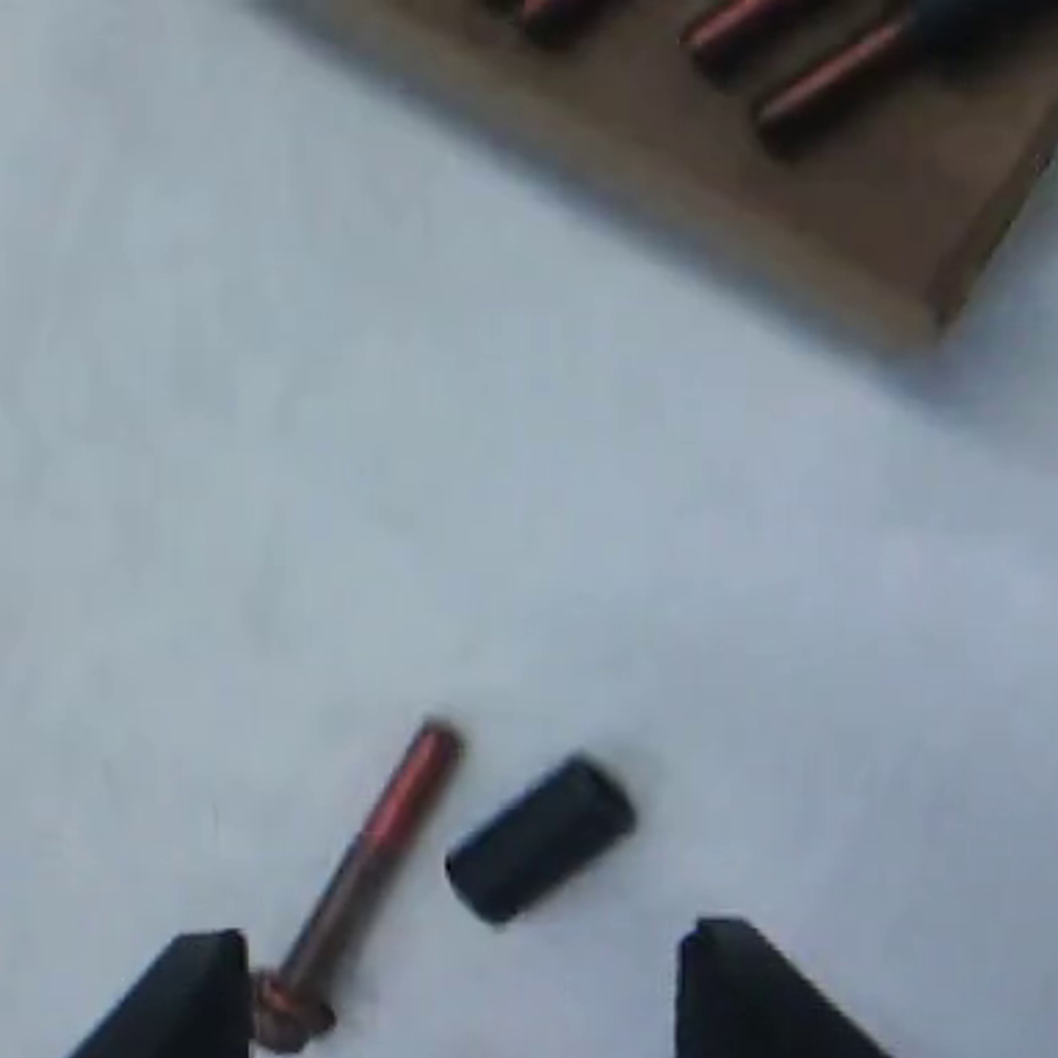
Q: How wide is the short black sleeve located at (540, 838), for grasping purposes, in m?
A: 0.018 m
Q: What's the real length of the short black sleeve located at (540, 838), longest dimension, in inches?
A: 1.5 in
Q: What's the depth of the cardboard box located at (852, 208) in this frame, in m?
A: 0.238 m
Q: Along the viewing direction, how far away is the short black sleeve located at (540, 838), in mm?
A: 253 mm
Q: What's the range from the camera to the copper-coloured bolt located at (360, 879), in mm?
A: 269 mm
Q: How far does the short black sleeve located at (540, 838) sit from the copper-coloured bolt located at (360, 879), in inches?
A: 1.5 in
